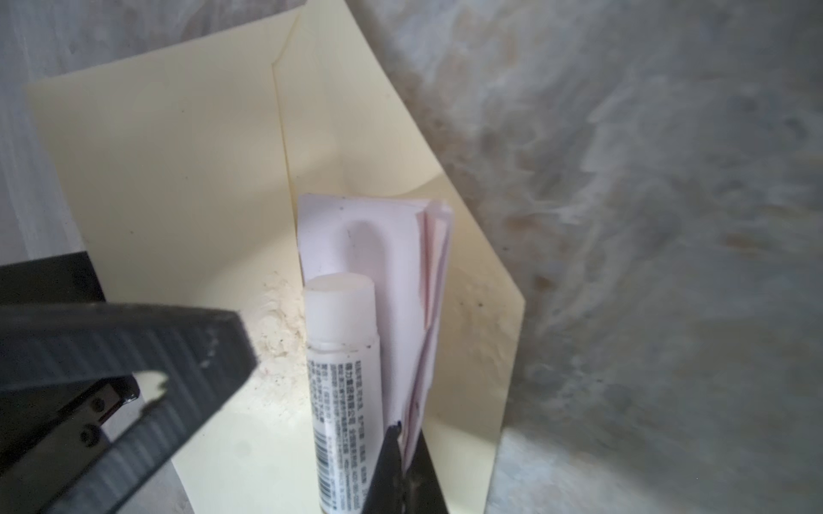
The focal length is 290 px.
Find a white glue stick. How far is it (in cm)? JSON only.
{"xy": [347, 372], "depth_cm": 8.7}
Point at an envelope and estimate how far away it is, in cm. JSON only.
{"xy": [190, 136], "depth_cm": 12.0}
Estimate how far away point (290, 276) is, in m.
0.12
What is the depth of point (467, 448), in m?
0.10
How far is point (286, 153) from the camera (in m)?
0.11
